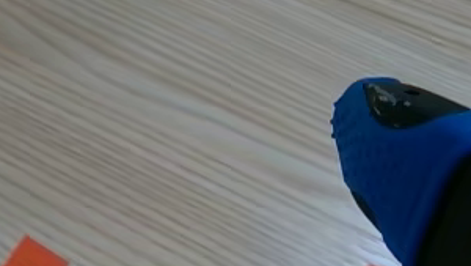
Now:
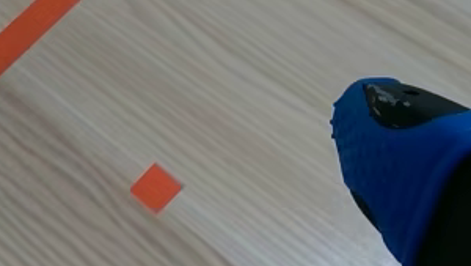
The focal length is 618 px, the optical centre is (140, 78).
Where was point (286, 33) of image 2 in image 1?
[185, 22]
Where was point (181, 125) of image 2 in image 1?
[56, 173]
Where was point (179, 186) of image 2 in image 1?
[63, 264]
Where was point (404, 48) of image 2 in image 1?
[342, 14]
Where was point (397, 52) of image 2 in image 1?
[334, 22]
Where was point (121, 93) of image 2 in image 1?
out of view
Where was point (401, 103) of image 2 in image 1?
on the gripper
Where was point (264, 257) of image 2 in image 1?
out of view
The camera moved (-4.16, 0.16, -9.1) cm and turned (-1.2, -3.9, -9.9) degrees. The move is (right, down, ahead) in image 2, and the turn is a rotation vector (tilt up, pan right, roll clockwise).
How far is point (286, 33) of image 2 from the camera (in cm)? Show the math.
Match in image 1: (185, 22)
Lens distortion: small
Corrected for the turn = (185, 22) rotated by (1.2, 3.9, 9.9) degrees = (238, 21)
Disparity in x = 238 - 286 = -48 px
Pixels from centre = 238 - 140 = 98 px
Depth = (focal length × move right - pixels from centre × move ahead) / disparity = (618 × (-4.16) - 98 × (-9.1)) / (-48) = (-2570.88 - (-891.8)) / (-48) = -1679.08 / (-48) = 35.0 cm
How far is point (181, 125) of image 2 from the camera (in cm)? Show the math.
Match in image 1: (56, 173)
Lens distortion: small
Corrected for the turn = (56, 173) rotated by (1.2, 3.9, 9.9) degrees = (85, 147)
Disparity in x = 85 - 181 = -96 px
Pixels from centre = 85 - 140 = -55 px
Depth = (focal length × move right - pixels from centre × move ahead) / disparity = (618 × (-4.16) - (-55) × (-9.1)) / (-96) = (-2570.88 - 500.5) / (-96) = -3071.38 / (-96) = 32.0 cm
